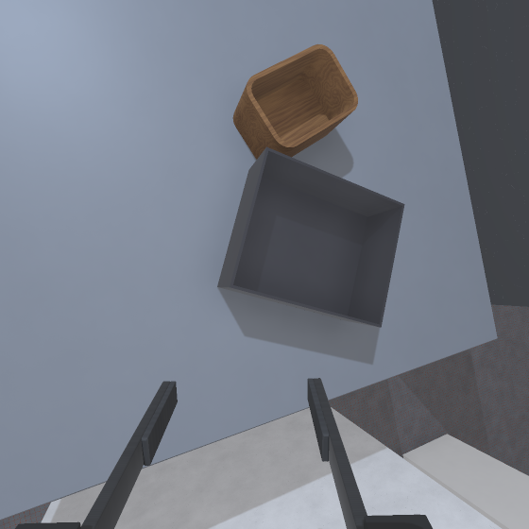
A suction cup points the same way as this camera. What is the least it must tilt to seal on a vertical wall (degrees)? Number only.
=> 71
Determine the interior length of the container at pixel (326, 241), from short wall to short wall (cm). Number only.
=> 15.7
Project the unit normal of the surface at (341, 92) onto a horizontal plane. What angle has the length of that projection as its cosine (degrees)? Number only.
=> 0
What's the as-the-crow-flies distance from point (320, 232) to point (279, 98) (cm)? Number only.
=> 16.2
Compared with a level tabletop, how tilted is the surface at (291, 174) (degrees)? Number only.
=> 90
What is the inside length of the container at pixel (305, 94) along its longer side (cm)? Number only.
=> 10.3
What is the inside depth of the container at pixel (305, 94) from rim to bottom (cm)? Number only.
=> 5.2
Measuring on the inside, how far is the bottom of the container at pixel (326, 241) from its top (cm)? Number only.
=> 5.9
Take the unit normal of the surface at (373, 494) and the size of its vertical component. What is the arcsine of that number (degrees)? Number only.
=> 0
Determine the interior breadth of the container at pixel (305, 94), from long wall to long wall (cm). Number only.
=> 6.7
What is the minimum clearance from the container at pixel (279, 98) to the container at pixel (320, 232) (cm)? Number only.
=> 1.0
